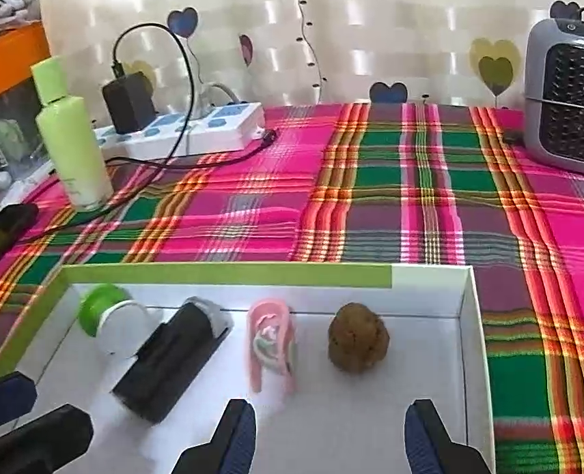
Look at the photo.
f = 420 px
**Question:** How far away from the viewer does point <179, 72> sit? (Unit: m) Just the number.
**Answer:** 0.553

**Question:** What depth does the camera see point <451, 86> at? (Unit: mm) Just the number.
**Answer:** 475

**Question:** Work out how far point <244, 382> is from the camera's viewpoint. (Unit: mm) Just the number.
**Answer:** 189

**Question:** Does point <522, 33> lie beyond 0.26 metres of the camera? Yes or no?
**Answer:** yes

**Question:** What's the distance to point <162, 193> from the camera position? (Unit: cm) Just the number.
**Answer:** 36.5

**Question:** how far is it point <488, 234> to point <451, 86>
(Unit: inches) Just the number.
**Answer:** 12.0

